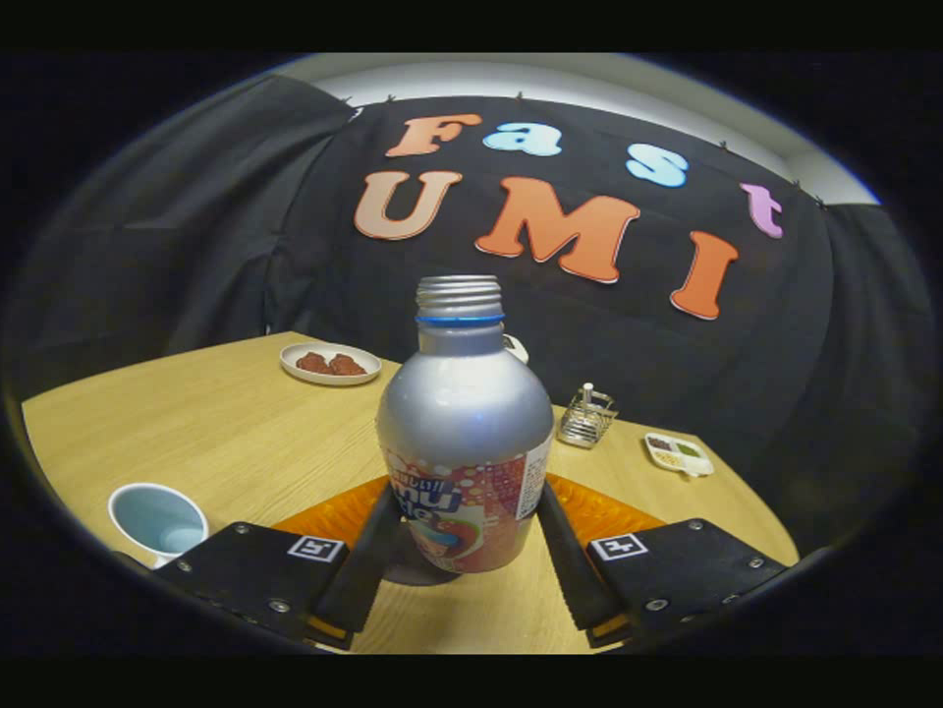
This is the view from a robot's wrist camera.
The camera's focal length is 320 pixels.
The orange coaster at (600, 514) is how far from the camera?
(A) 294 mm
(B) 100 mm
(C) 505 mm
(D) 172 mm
B

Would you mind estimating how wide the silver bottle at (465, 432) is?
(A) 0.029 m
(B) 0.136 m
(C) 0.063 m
C

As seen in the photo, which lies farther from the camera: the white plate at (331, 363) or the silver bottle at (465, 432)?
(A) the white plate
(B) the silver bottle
A

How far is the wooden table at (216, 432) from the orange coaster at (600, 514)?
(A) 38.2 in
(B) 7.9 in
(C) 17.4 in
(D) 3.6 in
C

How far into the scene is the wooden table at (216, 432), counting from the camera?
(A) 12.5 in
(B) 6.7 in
A

